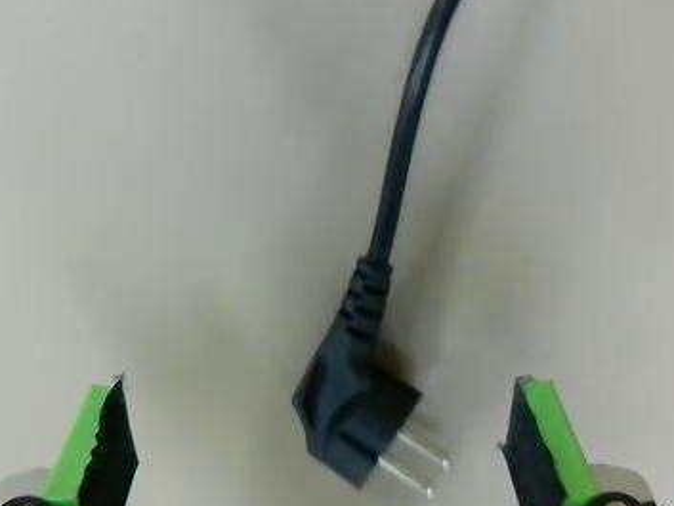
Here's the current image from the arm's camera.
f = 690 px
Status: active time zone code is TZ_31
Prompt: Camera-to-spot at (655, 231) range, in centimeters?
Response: 21.4

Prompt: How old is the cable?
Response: I can't tell its age from the photo.

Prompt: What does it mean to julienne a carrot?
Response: Cut it into thin strips

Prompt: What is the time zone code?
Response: TZ_31

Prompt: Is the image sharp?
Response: No, slightly blurry

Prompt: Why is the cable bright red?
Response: The cable isn't red; it is black.

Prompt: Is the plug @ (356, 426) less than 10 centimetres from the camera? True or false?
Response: False.

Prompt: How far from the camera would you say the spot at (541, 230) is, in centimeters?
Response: 21.7

